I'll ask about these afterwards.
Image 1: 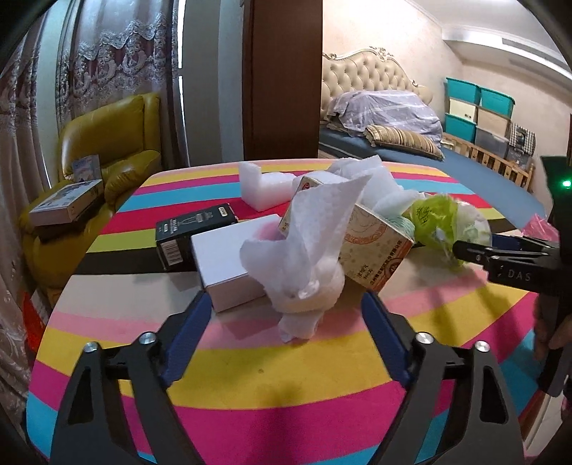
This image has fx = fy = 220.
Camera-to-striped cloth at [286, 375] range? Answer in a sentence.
The striped cloth at [286, 375] sits 12.8 cm from the camera.

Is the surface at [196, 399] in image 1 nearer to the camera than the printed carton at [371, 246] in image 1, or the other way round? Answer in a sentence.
Between the surface at [196, 399] in image 1 and the printed carton at [371, 246] in image 1, the nearer to the camera turns out to be the surface at [196, 399] in image 1.

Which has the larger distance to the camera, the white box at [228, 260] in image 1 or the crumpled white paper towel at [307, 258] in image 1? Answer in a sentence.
Out of the white box at [228, 260] in image 1 and the crumpled white paper towel at [307, 258] in image 1, the one further from the camera is the white box.

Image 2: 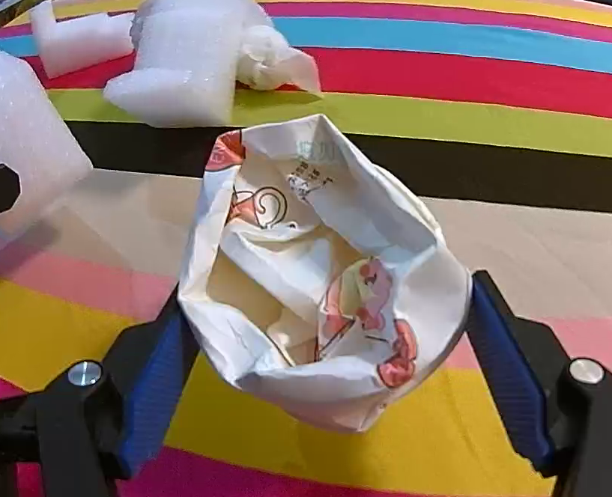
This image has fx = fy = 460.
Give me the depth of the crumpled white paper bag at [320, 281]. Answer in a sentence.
The crumpled white paper bag at [320, 281] is at a depth of 10.5 cm.

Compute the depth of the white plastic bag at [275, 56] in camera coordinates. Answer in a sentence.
The distance from the camera to the white plastic bag at [275, 56] is 25.4 cm.

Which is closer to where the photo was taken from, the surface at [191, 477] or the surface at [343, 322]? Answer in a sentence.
Comparing how far the surface at [191, 477] and the surface at [343, 322] are from the camera, the nearer is the surface at [343, 322].

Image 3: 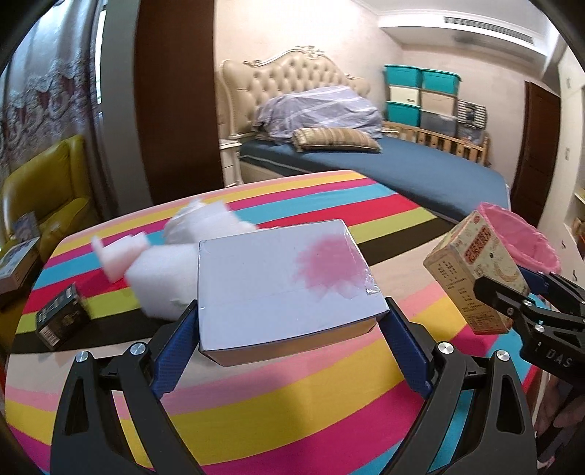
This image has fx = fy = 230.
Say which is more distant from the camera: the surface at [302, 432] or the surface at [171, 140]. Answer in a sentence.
Between the surface at [171, 140] and the surface at [302, 432], the one that lies farther from the camera is the surface at [171, 140].

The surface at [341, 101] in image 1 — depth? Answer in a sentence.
The distance from the camera to the surface at [341, 101] in image 1 is 151.5 cm.

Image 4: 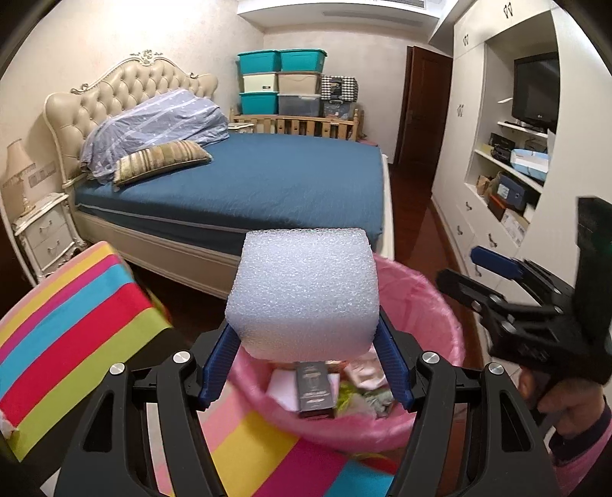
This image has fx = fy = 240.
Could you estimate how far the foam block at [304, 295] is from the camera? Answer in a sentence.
Measured from the camera, the foam block at [304, 295] is 9.3 cm away.

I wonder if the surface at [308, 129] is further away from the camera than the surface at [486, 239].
Yes.

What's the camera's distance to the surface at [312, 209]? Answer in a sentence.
The surface at [312, 209] has a depth from the camera of 73.2 cm.

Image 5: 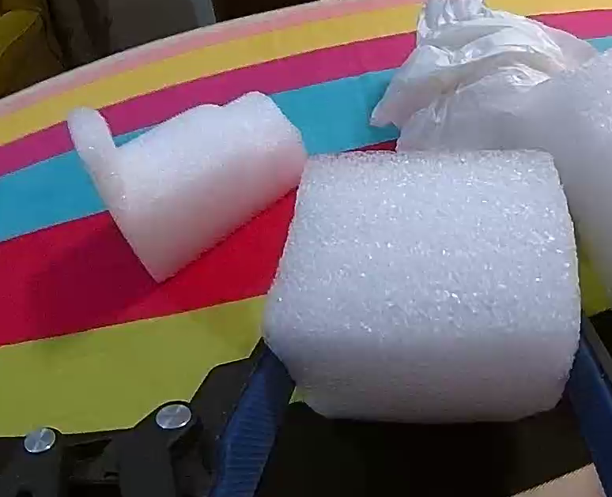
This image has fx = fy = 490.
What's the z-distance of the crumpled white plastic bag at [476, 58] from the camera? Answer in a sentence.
The camera is separated from the crumpled white plastic bag at [476, 58] by 14.1 cm.

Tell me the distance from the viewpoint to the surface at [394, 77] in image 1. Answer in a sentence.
The estimated depth of the surface at [394, 77] in image 1 from the camera is 181.2 cm.

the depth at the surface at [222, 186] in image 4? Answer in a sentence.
The surface at [222, 186] in image 4 has a depth from the camera of 85.8 cm.

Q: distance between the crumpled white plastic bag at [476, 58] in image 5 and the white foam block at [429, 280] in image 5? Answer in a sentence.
Taking depth into account, the crumpled white plastic bag at [476, 58] in image 5 and the white foam block at [429, 280] in image 5 are 8.6 cm apart.

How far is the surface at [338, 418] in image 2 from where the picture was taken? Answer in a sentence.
The surface at [338, 418] in image 2 appears at a camera distance of 9.3 cm.

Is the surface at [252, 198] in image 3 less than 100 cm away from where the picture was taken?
Yes.

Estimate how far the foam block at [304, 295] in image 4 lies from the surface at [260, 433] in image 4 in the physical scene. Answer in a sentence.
In the real scene, the surface at [260, 433] in image 4 and the foam block at [304, 295] in image 4 are separated by 13.7 cm, point to point.

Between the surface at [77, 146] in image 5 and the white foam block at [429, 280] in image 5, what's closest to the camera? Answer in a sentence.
Of the surface at [77, 146] in image 5 and the white foam block at [429, 280] in image 5, the shallower in depth is the white foam block at [429, 280] in image 5.

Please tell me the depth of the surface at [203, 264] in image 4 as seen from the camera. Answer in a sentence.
The depth of the surface at [203, 264] in image 4 is 84.9 cm.

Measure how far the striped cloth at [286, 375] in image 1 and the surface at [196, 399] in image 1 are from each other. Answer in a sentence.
The vector from the striped cloth at [286, 375] in image 1 to the surface at [196, 399] in image 1 has a length of 6.5 cm.

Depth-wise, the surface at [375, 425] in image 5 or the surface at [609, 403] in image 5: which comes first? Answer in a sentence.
In the depth comparison of the surface at [375, 425] in image 5 and the surface at [609, 403] in image 5, the closer one is the surface at [609, 403] in image 5.

